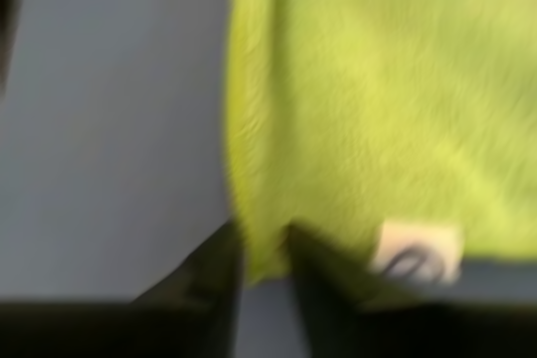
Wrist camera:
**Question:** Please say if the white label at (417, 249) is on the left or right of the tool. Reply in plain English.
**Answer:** Easy: right.

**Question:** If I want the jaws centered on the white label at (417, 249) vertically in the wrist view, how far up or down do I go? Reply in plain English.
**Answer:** Shift 0.3 cm down to line up.

